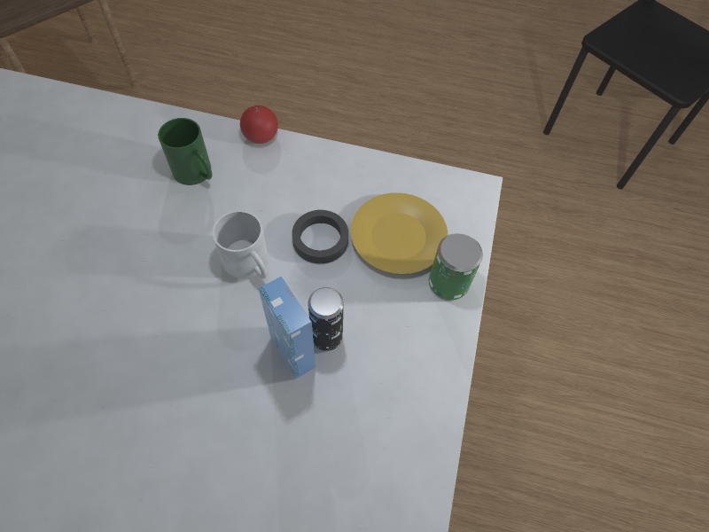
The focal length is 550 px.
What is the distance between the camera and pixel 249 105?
237.3 cm

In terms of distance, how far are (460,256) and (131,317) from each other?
0.563m

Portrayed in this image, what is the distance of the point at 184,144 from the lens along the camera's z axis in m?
1.085

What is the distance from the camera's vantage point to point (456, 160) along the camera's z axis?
2.252 m

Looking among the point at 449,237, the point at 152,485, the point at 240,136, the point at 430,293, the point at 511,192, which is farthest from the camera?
the point at 511,192

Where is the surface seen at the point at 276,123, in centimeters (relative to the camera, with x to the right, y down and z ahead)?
(-15.9, -28.8, 110.7)

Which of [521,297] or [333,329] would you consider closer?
[333,329]

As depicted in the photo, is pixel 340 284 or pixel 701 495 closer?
pixel 340 284

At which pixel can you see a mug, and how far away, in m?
(237, 238), 1.004 m

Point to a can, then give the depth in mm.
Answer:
[326, 317], 800 mm

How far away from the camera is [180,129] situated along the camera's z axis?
1048mm

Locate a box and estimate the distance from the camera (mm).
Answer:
(288, 326), 738 mm

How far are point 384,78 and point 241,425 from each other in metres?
1.998

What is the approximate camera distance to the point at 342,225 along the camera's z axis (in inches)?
39.89

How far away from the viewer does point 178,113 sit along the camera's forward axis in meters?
1.176

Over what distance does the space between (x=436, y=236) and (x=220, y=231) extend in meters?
0.394

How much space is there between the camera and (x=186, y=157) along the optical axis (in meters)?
1.013

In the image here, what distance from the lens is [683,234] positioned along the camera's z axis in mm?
2098

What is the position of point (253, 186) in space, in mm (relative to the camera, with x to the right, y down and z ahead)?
(-201, -157, 1083)

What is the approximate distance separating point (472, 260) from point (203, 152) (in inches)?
21.43
